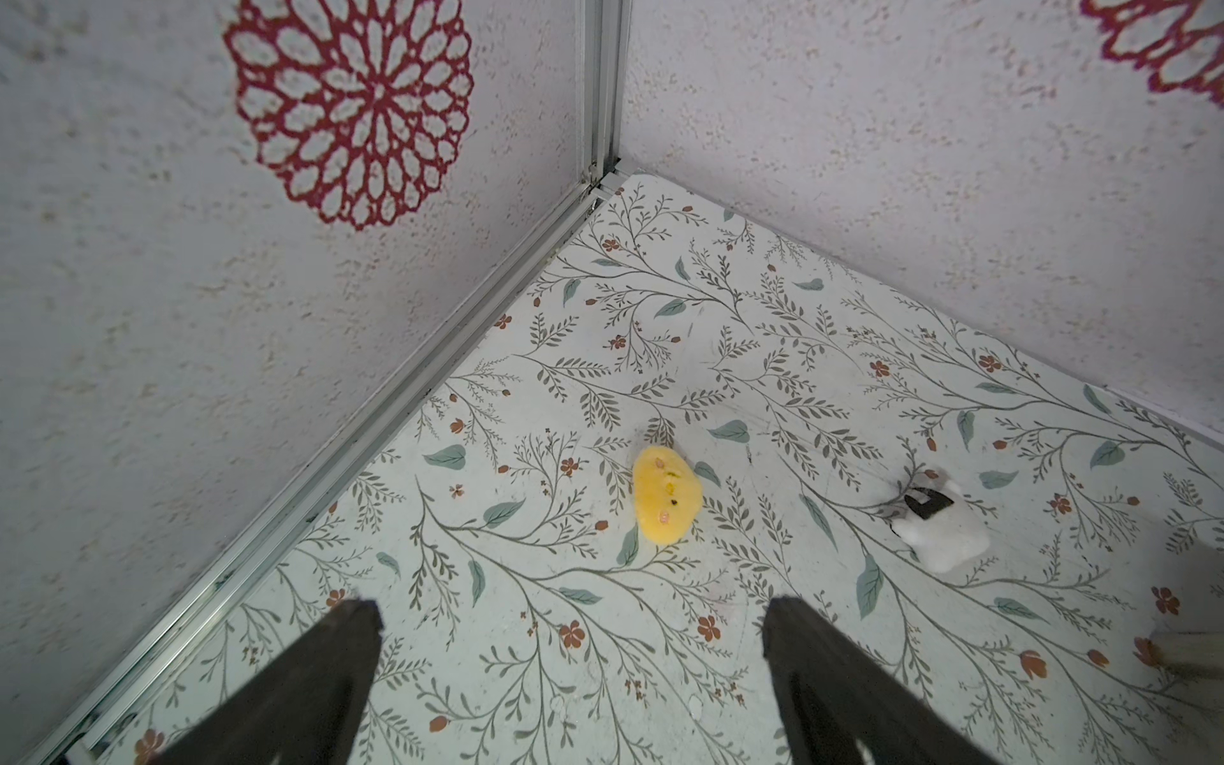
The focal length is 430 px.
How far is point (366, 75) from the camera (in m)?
0.270
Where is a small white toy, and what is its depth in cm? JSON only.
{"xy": [941, 527], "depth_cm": 28.2}
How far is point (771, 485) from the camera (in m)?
0.319
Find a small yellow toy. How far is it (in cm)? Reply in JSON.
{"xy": [665, 482], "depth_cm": 29.5}
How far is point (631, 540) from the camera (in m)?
0.304
